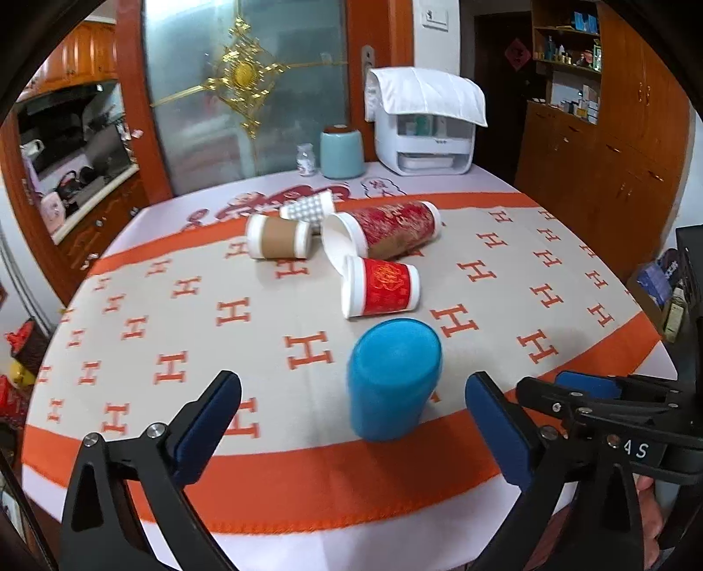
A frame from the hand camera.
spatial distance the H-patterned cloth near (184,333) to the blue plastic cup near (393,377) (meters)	0.29
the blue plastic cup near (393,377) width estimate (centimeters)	6
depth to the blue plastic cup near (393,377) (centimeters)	16
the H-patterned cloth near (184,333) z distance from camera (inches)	12
